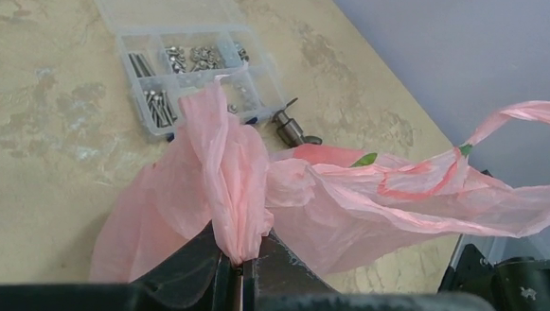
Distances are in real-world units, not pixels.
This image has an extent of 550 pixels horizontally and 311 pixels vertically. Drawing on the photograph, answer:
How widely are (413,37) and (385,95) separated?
0.125 m

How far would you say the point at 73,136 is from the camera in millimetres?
421

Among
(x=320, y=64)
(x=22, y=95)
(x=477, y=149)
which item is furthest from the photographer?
(x=477, y=149)

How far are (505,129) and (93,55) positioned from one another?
2.330ft

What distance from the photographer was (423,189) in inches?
11.47

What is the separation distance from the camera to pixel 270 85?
59.7 centimetres

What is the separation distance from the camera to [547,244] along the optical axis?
835mm

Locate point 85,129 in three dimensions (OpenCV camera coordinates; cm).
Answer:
(-20.4, -2.8, 43.0)

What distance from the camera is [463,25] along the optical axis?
70.1 centimetres

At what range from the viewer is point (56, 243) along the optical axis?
0.376 meters

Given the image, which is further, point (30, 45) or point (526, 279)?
point (526, 279)

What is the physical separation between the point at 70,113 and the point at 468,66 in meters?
0.656

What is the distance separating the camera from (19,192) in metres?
0.375

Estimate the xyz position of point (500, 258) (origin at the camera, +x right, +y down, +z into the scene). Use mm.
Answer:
(401, 183, 735)

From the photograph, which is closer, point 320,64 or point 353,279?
point 353,279

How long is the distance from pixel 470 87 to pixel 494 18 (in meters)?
0.131

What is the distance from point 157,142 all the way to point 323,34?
1.297 feet

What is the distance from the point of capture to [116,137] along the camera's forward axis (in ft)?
1.463

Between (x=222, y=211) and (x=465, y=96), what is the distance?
765 millimetres

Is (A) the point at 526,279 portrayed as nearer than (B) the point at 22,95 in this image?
No

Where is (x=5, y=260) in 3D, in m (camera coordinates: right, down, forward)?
(-0.235, 0.092, 0.350)

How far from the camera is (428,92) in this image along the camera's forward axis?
80.1cm

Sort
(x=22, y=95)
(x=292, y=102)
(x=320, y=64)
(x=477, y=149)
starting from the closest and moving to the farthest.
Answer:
(x=22, y=95)
(x=292, y=102)
(x=320, y=64)
(x=477, y=149)
